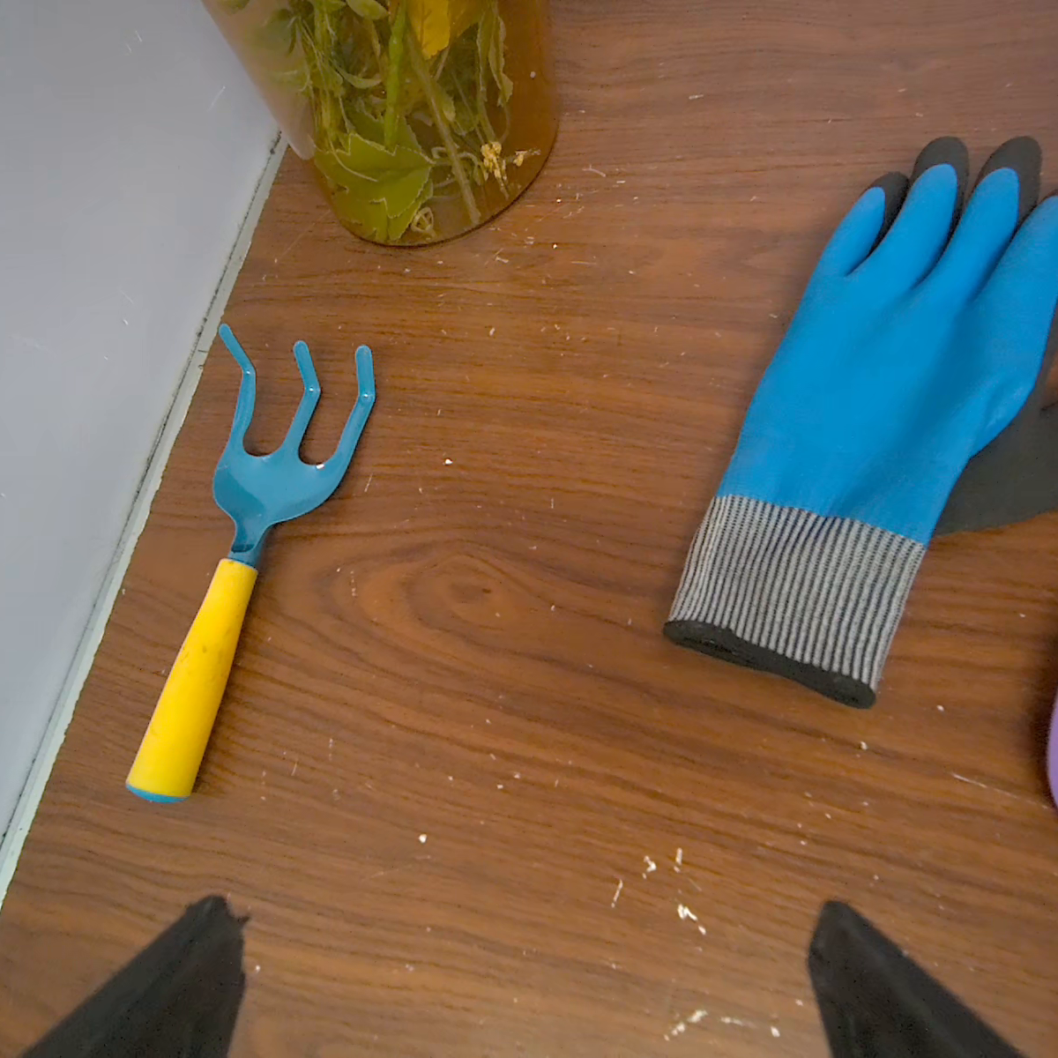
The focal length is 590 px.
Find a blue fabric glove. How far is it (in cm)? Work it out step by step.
Location: (904, 368)
Edge pixels: (763, 667), (1002, 164)
Apparent size = √((1002 − 763)² + (667 − 164)²) = 557 px
Actual size ≈ 22.1 cm
Depth = focal length × actual size / apparent size = 590 × 22.1 / 557 = 23.4 cm
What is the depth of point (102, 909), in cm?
26.7
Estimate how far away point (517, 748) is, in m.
0.246
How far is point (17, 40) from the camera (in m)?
0.279
